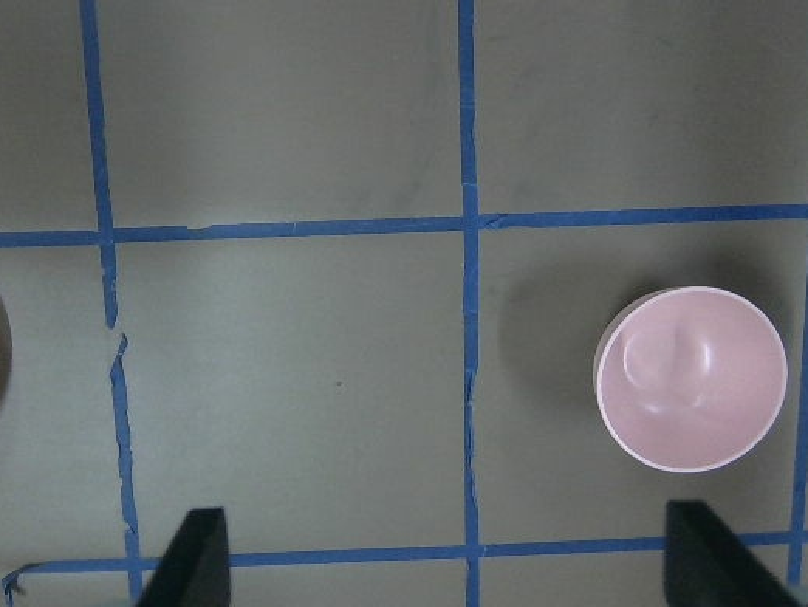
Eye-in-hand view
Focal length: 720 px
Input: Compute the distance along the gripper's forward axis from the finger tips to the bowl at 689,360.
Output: 332 mm
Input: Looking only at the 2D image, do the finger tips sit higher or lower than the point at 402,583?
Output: Higher
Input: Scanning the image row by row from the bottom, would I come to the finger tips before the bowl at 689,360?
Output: Yes
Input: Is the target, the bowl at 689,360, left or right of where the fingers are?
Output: Right
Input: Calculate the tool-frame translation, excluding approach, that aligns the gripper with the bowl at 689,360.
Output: 192 mm right, 44 mm down
